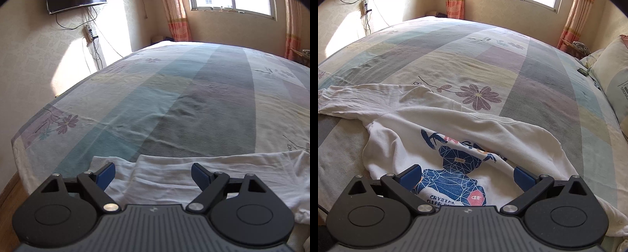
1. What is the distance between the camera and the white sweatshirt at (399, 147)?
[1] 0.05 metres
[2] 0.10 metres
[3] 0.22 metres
[3]
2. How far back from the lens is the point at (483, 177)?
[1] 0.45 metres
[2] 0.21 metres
[2]
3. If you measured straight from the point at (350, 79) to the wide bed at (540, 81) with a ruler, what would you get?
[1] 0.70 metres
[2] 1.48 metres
[1]
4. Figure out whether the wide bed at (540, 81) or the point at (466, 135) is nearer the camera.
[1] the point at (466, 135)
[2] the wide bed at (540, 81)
[1]
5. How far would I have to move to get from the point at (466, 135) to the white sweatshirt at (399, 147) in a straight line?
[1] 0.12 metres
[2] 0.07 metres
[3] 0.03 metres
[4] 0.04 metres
[1]
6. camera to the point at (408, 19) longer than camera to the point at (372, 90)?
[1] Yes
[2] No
[1]
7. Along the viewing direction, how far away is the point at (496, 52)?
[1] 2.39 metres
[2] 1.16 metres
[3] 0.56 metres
[3]
